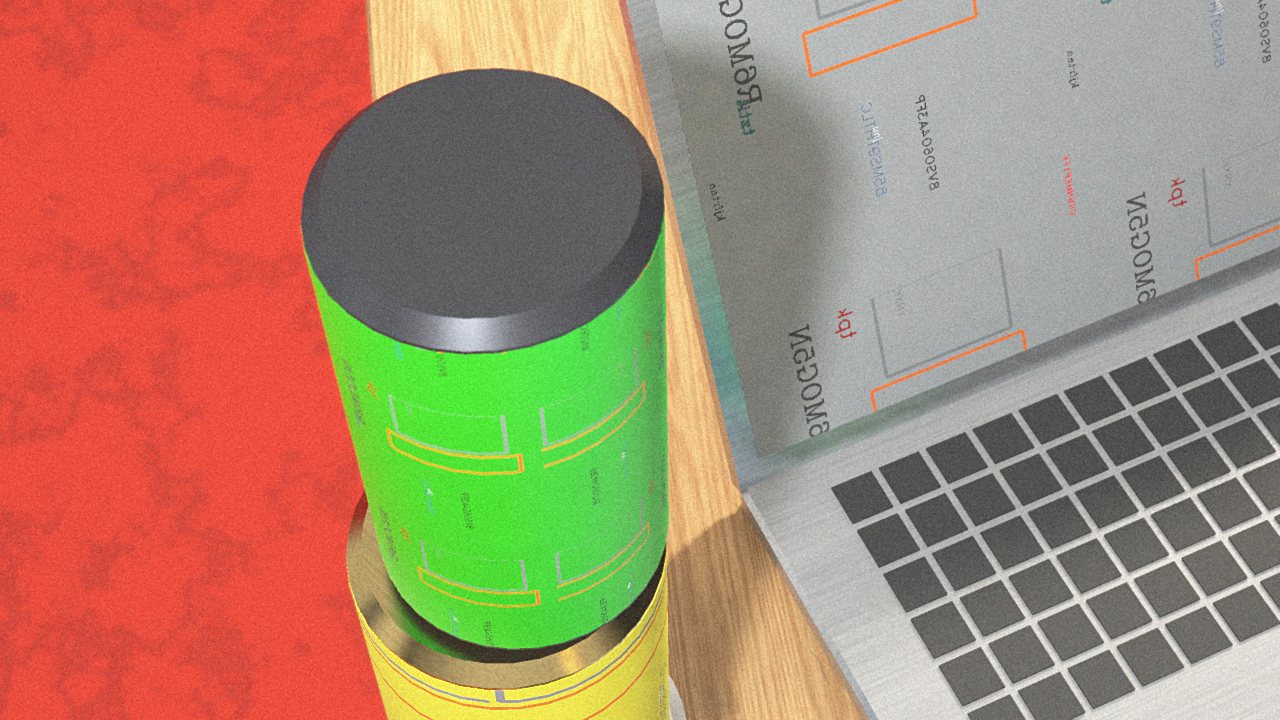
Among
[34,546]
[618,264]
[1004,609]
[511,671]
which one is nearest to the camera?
[618,264]

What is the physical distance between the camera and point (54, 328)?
1.651 m

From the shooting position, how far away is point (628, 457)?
39.6cm

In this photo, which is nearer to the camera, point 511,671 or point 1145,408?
point 511,671

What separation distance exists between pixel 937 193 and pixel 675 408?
0.128 meters

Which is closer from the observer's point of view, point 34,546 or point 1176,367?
point 1176,367

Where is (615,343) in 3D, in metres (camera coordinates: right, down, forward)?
(-0.004, -0.003, 0.361)

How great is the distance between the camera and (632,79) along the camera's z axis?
32.92 inches

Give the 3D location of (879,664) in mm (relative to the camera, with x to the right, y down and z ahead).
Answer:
(80, 101, 668)

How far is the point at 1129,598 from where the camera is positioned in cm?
67.9

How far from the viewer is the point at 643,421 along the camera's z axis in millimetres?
393

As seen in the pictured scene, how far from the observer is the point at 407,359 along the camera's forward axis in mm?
352

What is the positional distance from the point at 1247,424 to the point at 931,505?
0.120 metres

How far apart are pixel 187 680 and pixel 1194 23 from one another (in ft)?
3.258

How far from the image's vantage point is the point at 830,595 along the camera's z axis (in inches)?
26.87

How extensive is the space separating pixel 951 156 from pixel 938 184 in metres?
0.010

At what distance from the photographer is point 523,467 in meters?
0.378

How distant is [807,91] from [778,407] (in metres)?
0.113

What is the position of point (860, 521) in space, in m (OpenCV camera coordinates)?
(0.077, 0.056, 0.699)

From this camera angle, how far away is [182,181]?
68.43 inches

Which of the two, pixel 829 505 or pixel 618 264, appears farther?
pixel 829 505

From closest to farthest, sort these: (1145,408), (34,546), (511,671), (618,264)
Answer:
(618,264) < (511,671) < (1145,408) < (34,546)

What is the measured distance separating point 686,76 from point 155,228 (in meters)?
1.154
